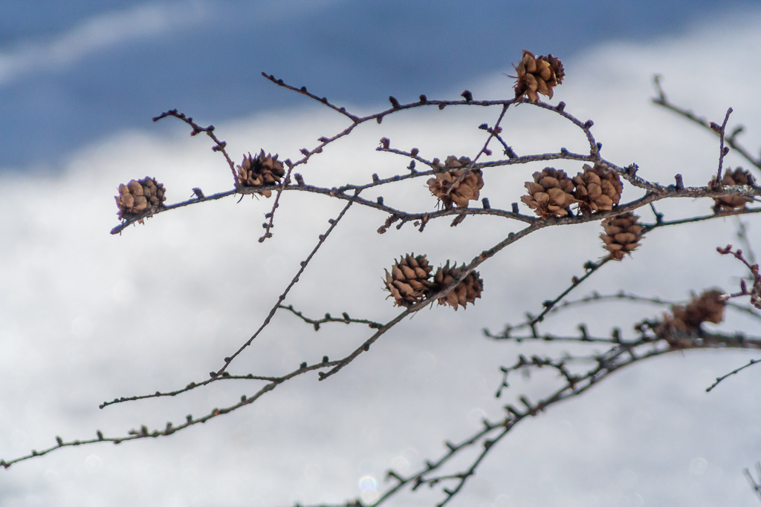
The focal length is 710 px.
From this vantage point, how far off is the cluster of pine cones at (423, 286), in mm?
The range from the camera to the cluster of pine cones at (423, 286) is 343 mm.
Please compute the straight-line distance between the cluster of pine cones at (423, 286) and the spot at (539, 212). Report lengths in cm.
Between the cluster of pine cones at (423, 286) and the spot at (539, 212), the distance is 6.6 cm.
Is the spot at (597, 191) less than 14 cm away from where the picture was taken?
Nope.
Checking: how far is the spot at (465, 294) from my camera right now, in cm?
The camera is separated from the spot at (465, 294) by 35.7 cm.
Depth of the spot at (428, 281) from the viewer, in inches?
The camera is separated from the spot at (428, 281) by 13.6 in.
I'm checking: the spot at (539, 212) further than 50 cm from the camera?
Nope.
